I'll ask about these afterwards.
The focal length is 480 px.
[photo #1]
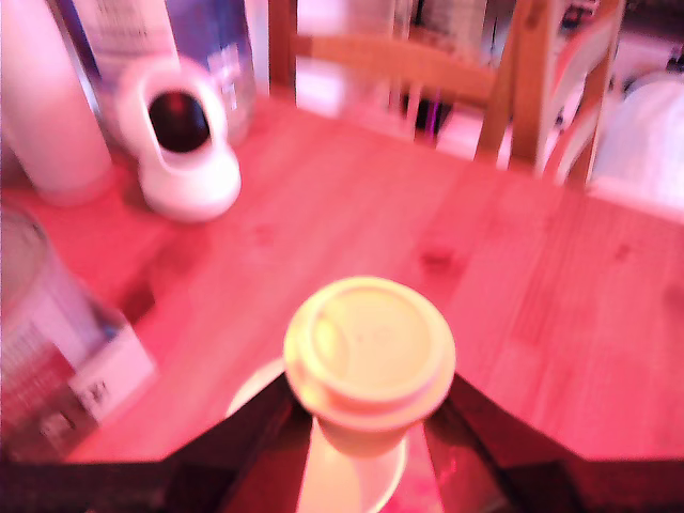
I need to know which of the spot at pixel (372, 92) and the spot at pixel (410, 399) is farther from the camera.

The spot at pixel (372, 92) is further.

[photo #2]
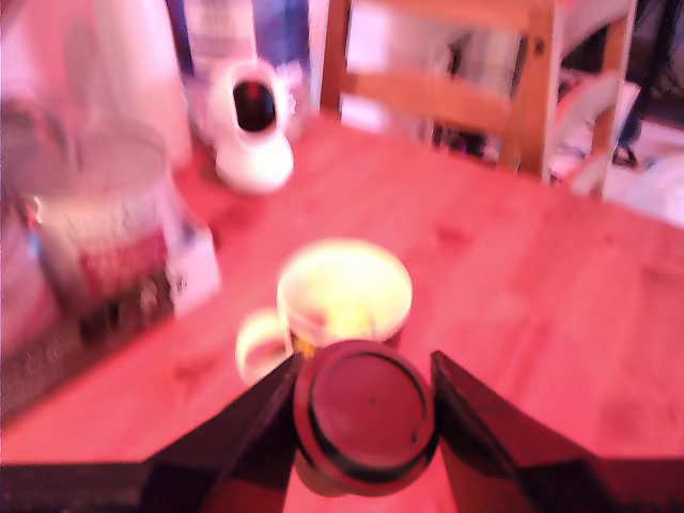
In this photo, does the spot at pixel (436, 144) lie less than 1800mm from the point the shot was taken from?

yes

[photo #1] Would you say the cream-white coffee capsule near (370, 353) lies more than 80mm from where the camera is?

yes

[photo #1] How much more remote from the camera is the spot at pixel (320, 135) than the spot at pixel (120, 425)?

Something like 209mm.

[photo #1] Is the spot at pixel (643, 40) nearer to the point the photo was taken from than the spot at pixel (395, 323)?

no

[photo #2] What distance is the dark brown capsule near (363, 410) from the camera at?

Approximately 103mm.

